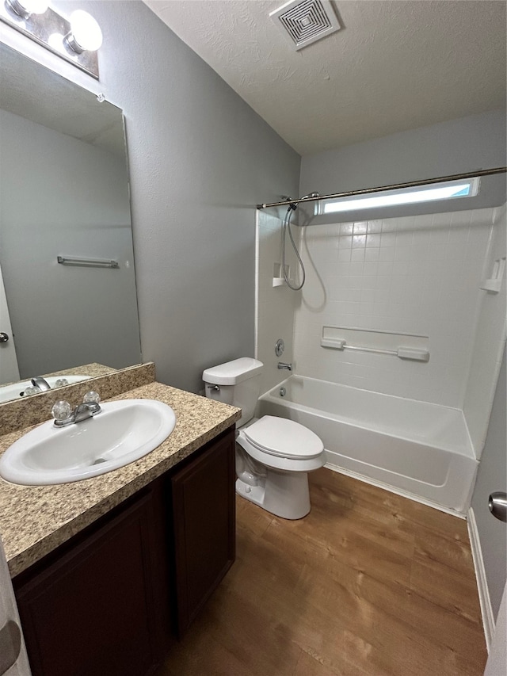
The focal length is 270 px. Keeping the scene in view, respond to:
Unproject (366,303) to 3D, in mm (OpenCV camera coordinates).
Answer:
(970, -293, 2355)

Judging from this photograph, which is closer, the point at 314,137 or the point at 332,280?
the point at 314,137

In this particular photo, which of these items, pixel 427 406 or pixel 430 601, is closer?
pixel 430 601

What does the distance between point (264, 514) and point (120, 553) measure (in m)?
1.12

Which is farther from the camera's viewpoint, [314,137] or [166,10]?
[314,137]

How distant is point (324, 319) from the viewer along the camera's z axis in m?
2.56

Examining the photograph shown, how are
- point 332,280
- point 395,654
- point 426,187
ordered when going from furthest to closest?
1. point 332,280
2. point 426,187
3. point 395,654

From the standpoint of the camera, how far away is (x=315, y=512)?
1.64 m

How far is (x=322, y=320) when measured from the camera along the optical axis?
2572 mm

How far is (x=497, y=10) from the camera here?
3.62ft

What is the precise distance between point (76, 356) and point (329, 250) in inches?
83.6

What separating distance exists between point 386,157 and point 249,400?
2.08 m

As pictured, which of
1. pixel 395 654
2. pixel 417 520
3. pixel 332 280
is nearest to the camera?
pixel 395 654

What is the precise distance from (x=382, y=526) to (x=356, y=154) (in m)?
2.61

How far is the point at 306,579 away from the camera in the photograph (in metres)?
1.27

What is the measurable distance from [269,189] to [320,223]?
0.64m

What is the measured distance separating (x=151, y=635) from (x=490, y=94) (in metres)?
2.96

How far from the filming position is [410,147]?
6.56 feet

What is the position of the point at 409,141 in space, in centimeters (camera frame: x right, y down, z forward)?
(114, -143, 200)

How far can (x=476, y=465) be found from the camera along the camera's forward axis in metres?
1.54

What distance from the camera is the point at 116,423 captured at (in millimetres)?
989

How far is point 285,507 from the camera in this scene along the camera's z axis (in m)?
1.58

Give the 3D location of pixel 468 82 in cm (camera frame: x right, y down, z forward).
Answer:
(117, -139, 149)
